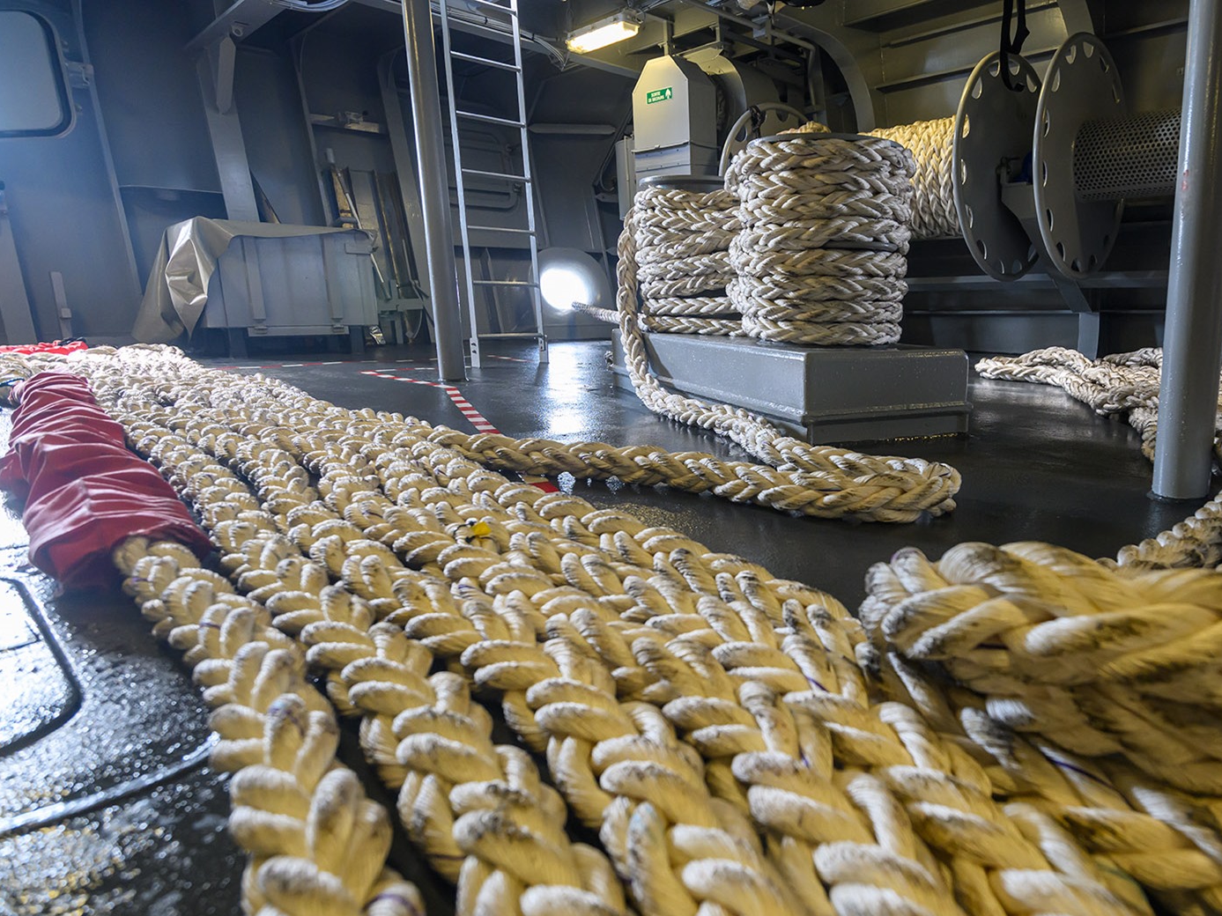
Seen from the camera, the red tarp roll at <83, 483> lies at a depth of 1.83 m.
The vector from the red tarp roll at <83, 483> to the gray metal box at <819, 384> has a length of 1.60 m.
